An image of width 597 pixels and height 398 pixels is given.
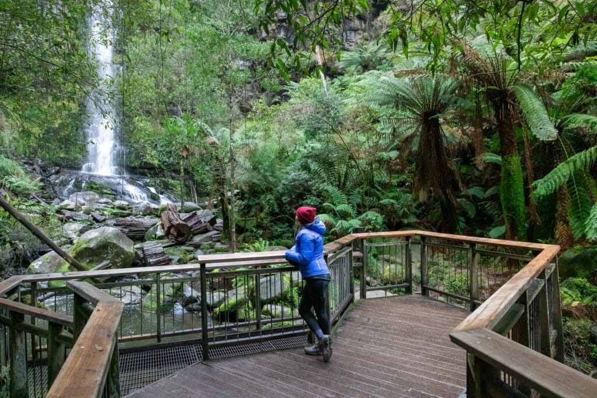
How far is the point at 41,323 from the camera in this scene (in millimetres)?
5344

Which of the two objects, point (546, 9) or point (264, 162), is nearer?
point (546, 9)

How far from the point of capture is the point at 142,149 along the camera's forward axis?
18250 millimetres

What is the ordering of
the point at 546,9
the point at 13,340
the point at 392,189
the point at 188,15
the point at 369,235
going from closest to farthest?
the point at 13,340 → the point at 546,9 → the point at 369,235 → the point at 188,15 → the point at 392,189

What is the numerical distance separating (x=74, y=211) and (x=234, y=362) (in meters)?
15.0

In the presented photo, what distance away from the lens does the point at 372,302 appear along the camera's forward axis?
19.0ft

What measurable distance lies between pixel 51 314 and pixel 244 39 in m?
9.07

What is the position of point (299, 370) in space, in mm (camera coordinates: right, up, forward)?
(15, -1709, 3564)

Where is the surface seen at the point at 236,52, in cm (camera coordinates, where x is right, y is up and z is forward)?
(-172, 407, 991)

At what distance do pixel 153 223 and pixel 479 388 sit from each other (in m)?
14.4

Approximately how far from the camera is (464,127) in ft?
33.2

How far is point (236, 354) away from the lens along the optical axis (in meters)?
3.97

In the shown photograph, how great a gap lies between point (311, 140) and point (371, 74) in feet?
9.19

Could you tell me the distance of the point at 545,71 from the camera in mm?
7051

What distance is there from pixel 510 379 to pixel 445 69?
622 cm

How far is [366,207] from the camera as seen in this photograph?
35.2 ft

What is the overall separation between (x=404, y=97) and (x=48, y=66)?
669cm

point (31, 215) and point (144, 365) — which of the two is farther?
point (31, 215)

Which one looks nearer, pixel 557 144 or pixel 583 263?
pixel 583 263

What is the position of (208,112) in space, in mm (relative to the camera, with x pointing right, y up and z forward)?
(-2877, 2775, 11422)

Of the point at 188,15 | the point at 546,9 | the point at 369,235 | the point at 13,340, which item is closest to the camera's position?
the point at 13,340

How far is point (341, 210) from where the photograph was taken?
1011 centimetres

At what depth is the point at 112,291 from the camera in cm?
868
